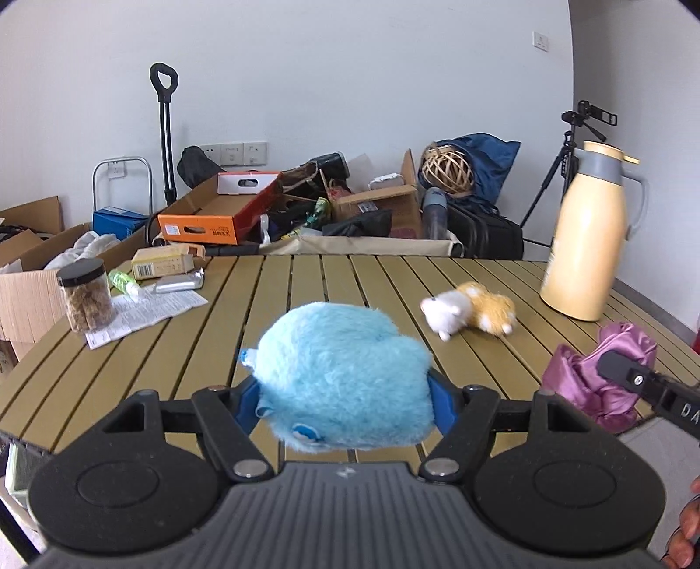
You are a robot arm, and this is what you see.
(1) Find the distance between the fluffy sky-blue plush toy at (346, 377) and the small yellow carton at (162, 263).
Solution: The estimated distance from the small yellow carton at (162, 263) to the fluffy sky-blue plush toy at (346, 377) is 577 mm.
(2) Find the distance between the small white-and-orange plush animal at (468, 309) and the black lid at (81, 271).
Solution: The estimated distance from the black lid at (81, 271) to the small white-and-orange plush animal at (468, 309) is 568 mm.
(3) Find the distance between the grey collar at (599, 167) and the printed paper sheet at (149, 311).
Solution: The estimated distance from the printed paper sheet at (149, 311) to the grey collar at (599, 167) is 785 mm.
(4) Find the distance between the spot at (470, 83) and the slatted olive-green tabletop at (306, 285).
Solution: The estimated distance from the slatted olive-green tabletop at (306, 285) to the spot at (470, 83) is 1126 mm.
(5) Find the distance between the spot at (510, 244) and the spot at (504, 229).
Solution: The estimated distance from the spot at (504, 229) to the spot at (510, 244) is 55 mm.
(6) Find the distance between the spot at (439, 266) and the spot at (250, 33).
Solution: The estimated distance from the spot at (250, 33) to the spot at (439, 266) is 1081 mm.
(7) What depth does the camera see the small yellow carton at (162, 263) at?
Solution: The small yellow carton at (162, 263) appears at a camera distance of 560 mm.
